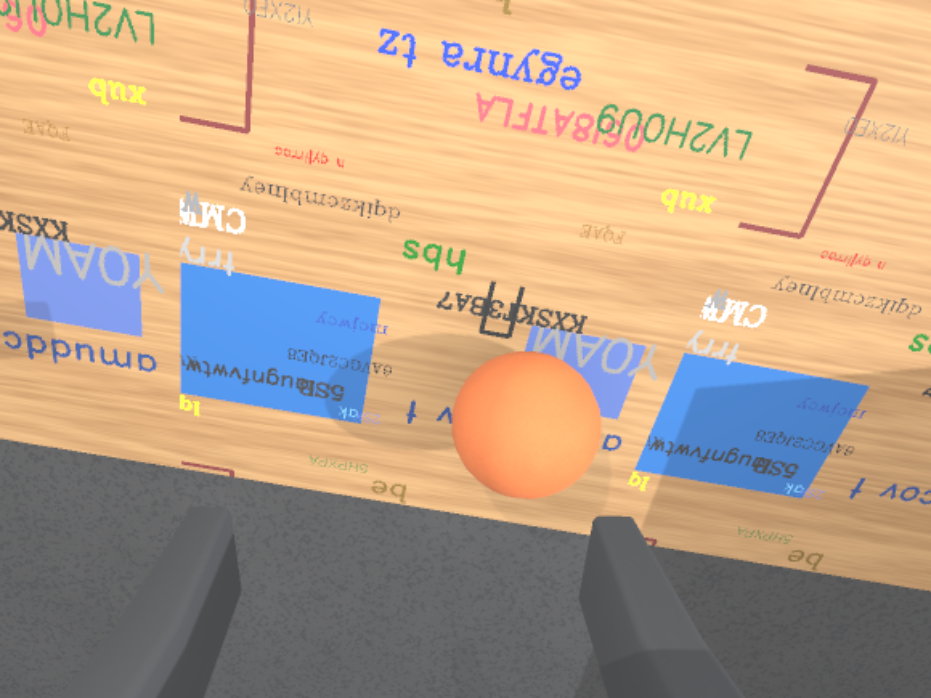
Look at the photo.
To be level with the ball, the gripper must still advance nine centimetres.
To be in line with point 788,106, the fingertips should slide thirteen centimetres right.
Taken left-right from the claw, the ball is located four centimetres right.
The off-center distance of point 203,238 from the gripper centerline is eight centimetres left.
